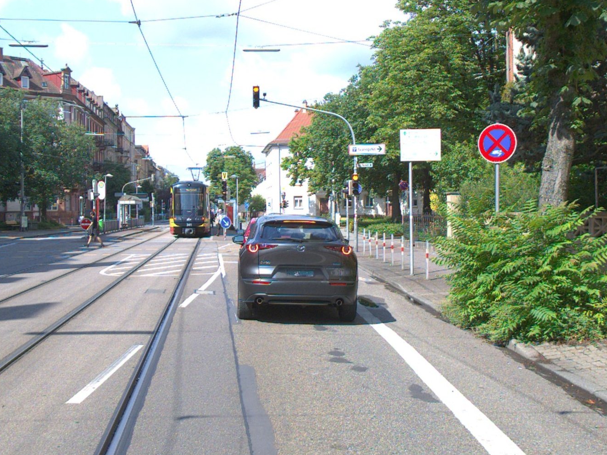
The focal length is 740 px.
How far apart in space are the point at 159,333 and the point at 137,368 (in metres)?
2.37

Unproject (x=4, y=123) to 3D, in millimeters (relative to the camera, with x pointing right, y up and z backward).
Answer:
(-23531, 7794, -57082)

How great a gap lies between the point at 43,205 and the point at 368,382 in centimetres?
7345

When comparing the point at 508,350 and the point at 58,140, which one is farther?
the point at 58,140

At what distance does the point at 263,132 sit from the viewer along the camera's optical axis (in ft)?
213

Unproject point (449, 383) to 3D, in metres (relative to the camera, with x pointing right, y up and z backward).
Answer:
(1.42, -1.45, -7.30)

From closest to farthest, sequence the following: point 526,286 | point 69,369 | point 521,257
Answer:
point 69,369 < point 526,286 < point 521,257

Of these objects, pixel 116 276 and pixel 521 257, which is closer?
pixel 521 257

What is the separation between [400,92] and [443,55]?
2797 mm

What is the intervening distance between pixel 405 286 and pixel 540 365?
826 centimetres

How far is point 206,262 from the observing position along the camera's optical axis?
22964mm

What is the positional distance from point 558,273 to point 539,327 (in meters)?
0.76

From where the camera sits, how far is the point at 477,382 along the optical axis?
23.5 ft

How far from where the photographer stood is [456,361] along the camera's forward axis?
8.23 meters

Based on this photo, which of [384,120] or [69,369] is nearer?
[69,369]

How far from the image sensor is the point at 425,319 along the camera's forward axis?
11539 millimetres

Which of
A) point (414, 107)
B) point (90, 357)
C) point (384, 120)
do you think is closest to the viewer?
point (90, 357)

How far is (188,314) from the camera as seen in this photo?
1114 centimetres

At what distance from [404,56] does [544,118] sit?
92.1 ft

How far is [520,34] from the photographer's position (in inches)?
407

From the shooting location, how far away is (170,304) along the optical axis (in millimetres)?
12382

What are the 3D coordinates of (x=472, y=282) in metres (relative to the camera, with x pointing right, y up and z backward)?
(2.47, -0.77, -10.90)

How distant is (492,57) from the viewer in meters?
39.0
